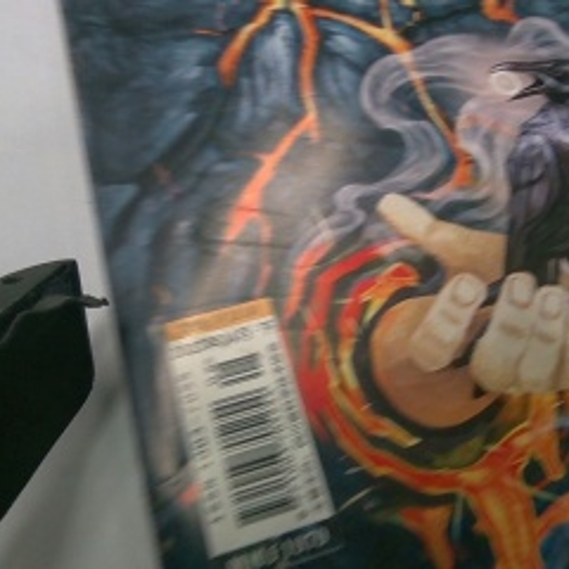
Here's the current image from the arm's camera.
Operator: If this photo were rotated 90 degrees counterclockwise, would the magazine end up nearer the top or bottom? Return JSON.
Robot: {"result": "top"}
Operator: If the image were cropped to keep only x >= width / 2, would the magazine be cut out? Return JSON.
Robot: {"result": "no"}
